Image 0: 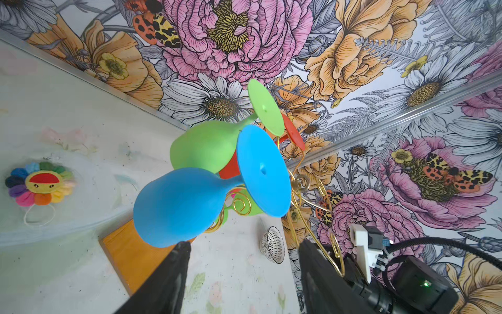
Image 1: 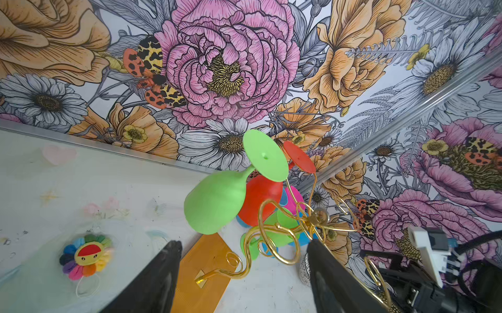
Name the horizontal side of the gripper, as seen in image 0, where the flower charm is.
left

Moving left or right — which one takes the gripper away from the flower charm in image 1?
right

